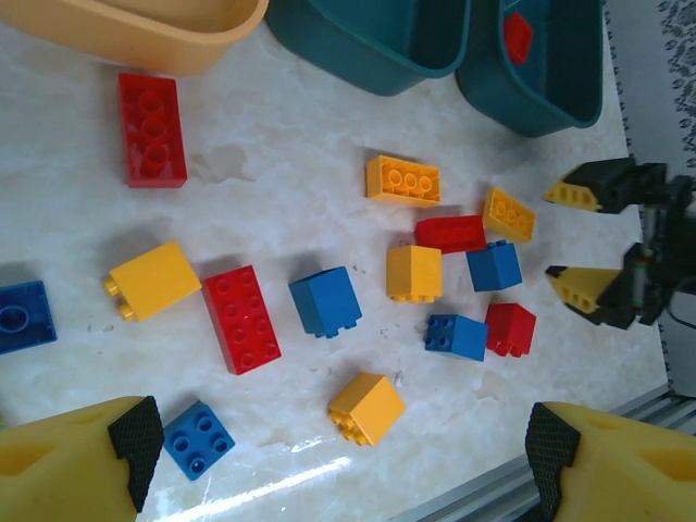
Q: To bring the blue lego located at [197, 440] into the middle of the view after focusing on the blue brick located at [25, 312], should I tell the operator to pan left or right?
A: right
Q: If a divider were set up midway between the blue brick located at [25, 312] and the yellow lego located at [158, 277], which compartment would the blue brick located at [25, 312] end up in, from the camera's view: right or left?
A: left
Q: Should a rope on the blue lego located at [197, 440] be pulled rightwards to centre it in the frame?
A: yes
